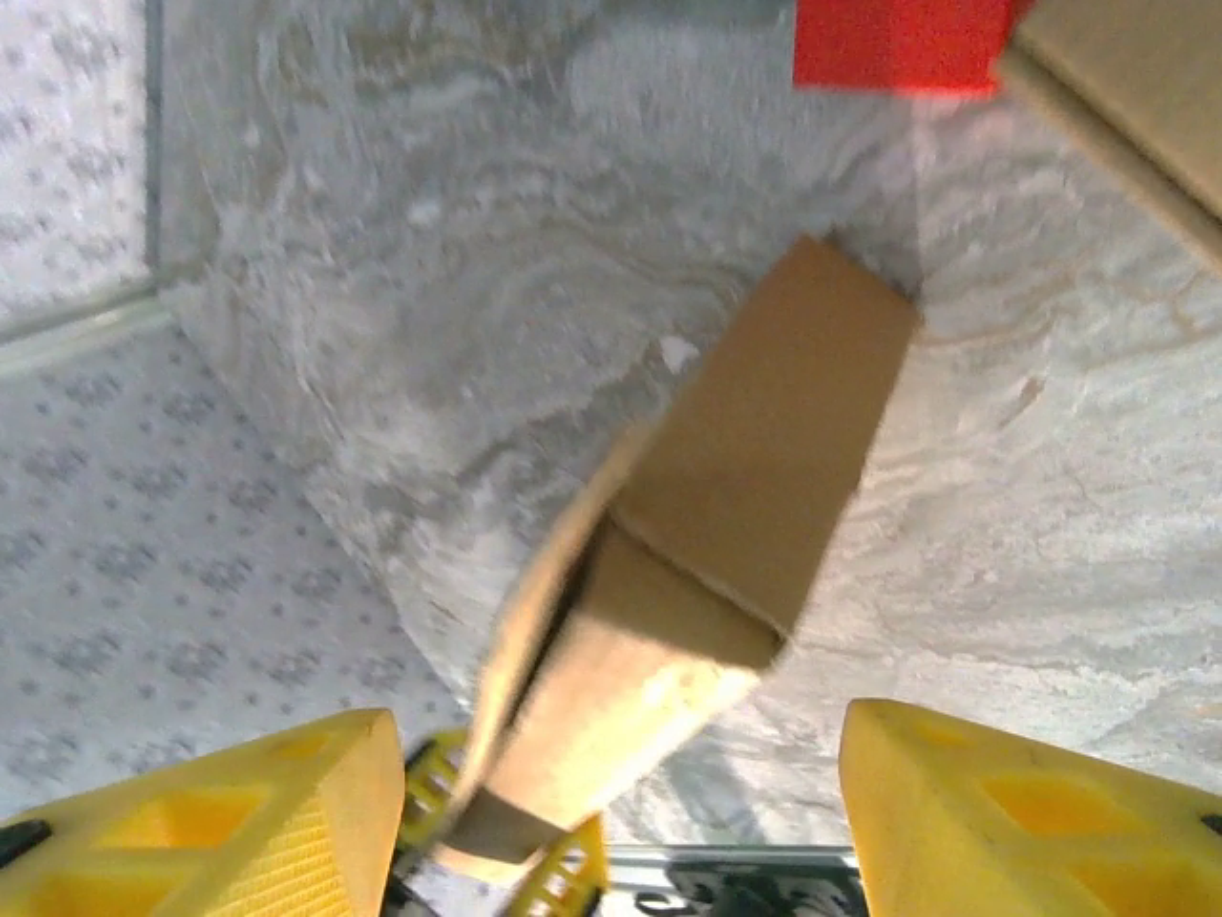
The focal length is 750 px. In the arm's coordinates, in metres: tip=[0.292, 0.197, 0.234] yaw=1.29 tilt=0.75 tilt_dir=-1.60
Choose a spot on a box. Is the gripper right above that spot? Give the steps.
Box: pixel (659, 600)
Spot straight below the gripper: (1092, 261)
Gap right in the image ≈ -0.031 m
Gap up in the image ≈ -0.033 m
Image right, in the arm's axes = (cos(yaw), sin(yaw)) = (cos(1.29), sin(1.29)) = (0.277, 0.961)
Image up, in the arm's axes = (-sin(yaw), cos(yaw)) = (-0.961, 0.277)
Move = gap right · image right + gap up · image up = -0.031 · (0.277, 0.961) + (-0.033) · (-0.961, 0.277) = (0.023, -0.039) m
New position = tip + move = (0.292, 0.197) + (0.023, -0.039) = (0.315, 0.158) m
Length of the move = √(0.023² + (-0.039)²) = 0.045 m
Lined up (within 0.02 m)? 0.045 ≥ 0.02, so no
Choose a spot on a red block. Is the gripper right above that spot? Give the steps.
Red block: pixel (905, 46)
Spot straight below the gripper: (1092, 261)
Gap right in the image ≈ -0.057 m
Gap up in the image ≈ 0.056 m
Image right, in the arm's axes = (cos(yaw), sin(yaw)) = (cos(1.29), sin(1.29)) = (0.277, 0.961)
Image up, in the arm's axes = (-sin(yaw), cos(yaw)) = (-0.961, 0.277)
Move = gap right · image right + gap up · image up = -0.057 · (0.277, 0.961) + 0.056 · (-0.961, 0.277) = (-0.070, -0.039) m
New position = tip + move = (0.292, 0.197) + (-0.070, -0.039) = (0.222, 0.158) m
Length of the move = √((-0.070)² + (-0.039)²) = 0.080 m
Lined up (within 0.02 m)? 0.080 ≥ 0.02, so no
